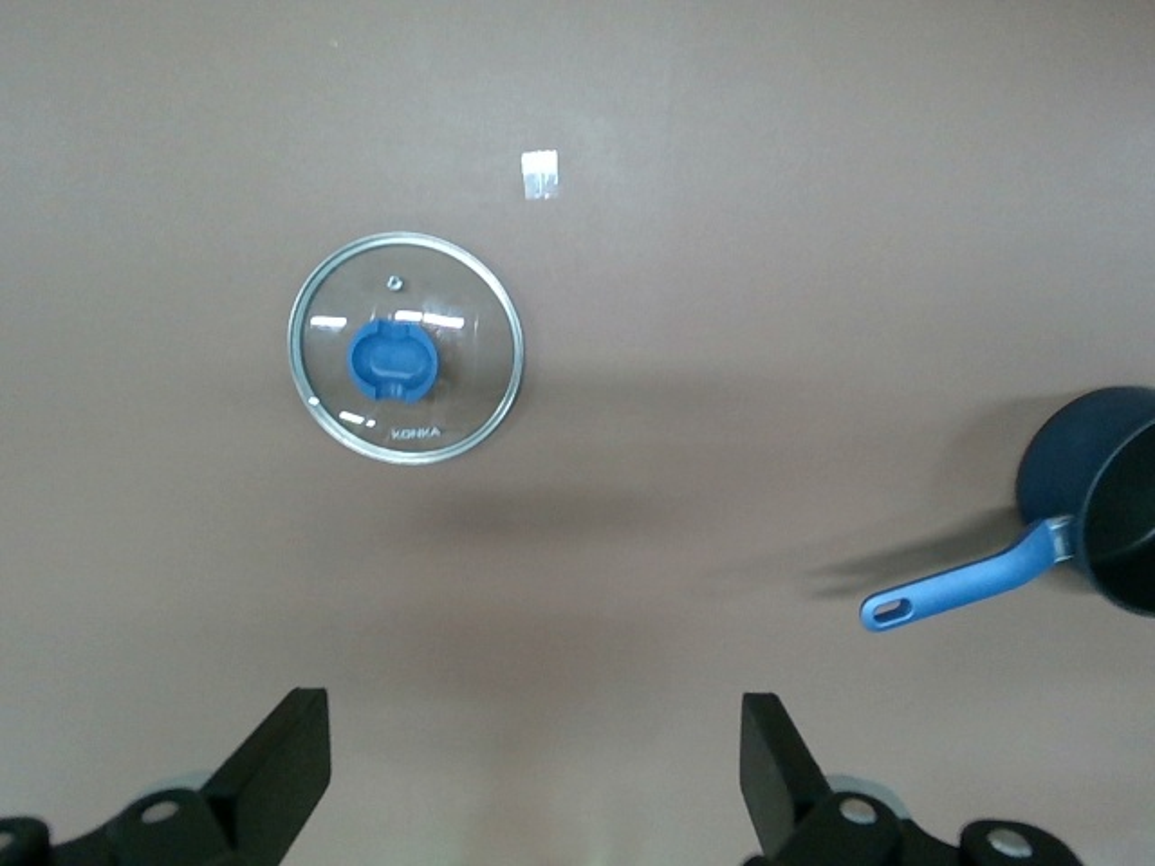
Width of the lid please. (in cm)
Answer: approx. 17.2 centimetres
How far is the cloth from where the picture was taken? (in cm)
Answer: approx. 49.7 centimetres
